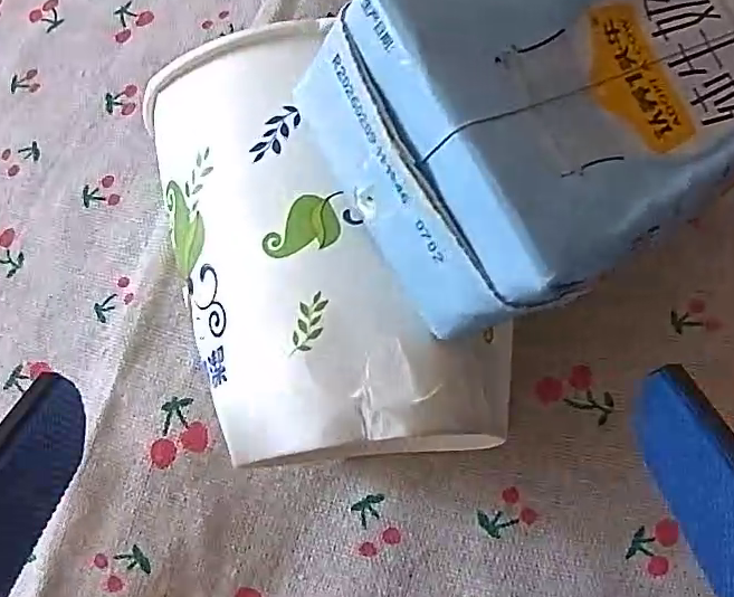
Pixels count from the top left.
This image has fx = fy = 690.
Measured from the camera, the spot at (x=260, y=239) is 12 cm away.
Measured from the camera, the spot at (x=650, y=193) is 10 cm away.
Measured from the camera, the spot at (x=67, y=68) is 19 cm away.
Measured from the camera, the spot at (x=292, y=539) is 15 cm away.
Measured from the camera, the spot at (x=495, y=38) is 9 cm away.
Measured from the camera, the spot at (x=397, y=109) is 10 cm away.
